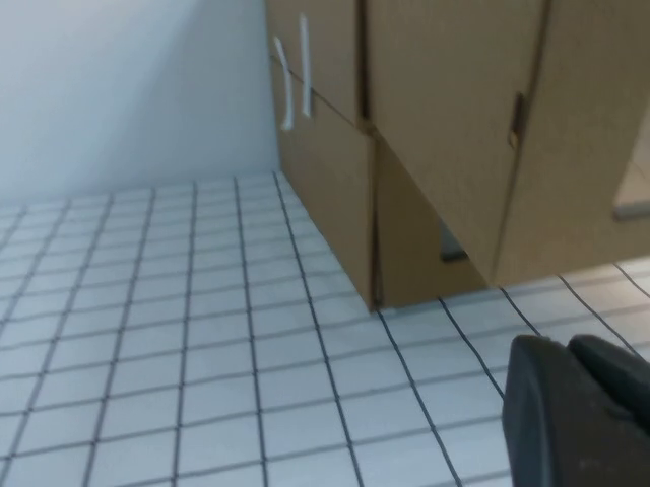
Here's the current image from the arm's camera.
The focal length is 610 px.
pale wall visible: yes
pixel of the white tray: can't see any white tray
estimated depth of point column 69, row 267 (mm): 566
